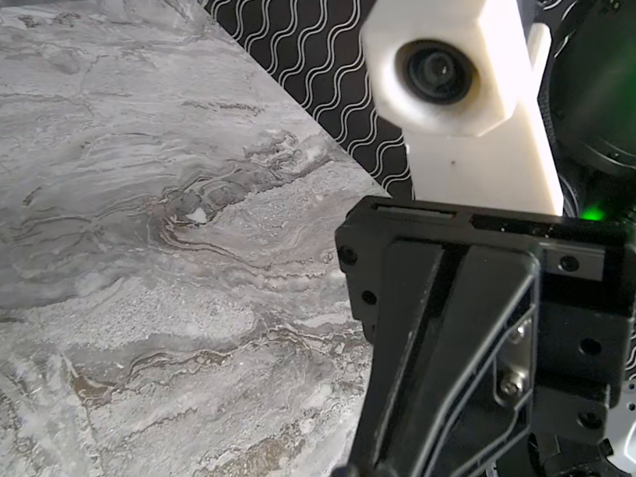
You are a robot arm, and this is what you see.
Let me know how far beyond point x=506, y=337 point x=620, y=454 sits along the viewing direction. (Unit: metres) Answer in a sentence.
The gap is 0.254 meters.
How much distance separates the camera from point x=528, y=346? (Unit: metres) Answer in a sentence.
That's 0.134 meters.
Point x=341, y=204 closer than point x=574, y=100?
No.
